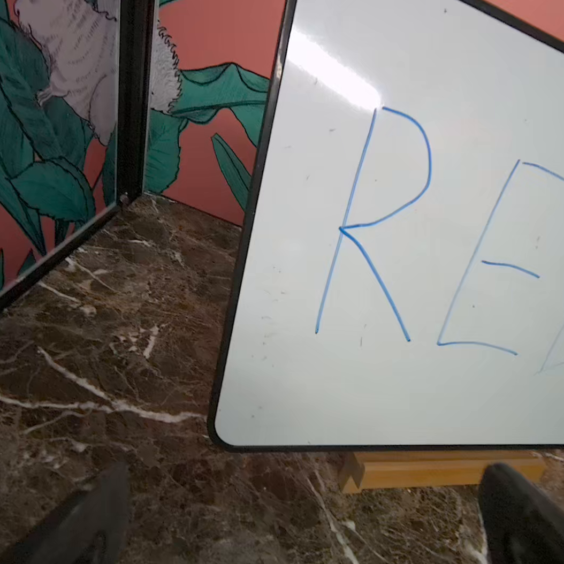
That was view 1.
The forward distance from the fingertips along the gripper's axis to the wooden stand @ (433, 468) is 0.130 m.
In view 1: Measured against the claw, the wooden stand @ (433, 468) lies right.
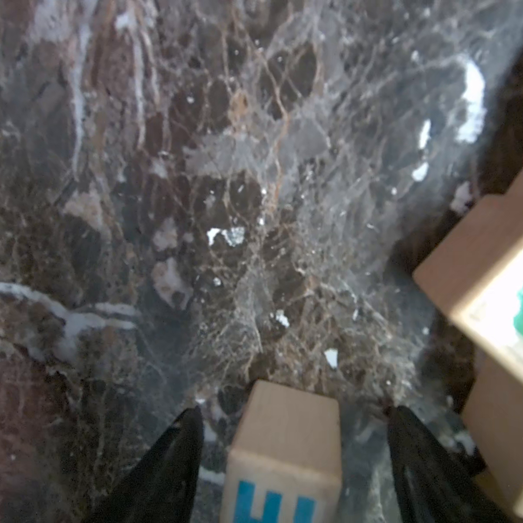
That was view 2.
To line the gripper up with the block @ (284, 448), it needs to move 0.002 m left.
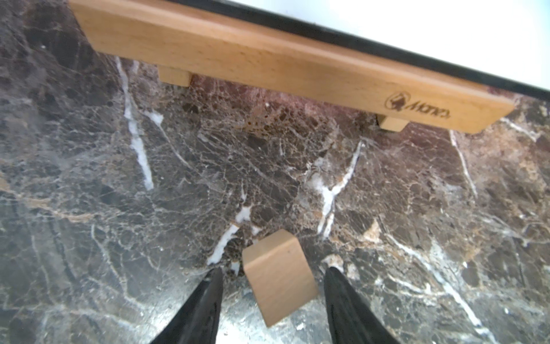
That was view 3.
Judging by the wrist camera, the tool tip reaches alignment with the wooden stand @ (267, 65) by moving up.
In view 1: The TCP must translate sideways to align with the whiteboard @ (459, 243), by 0.115 m right.
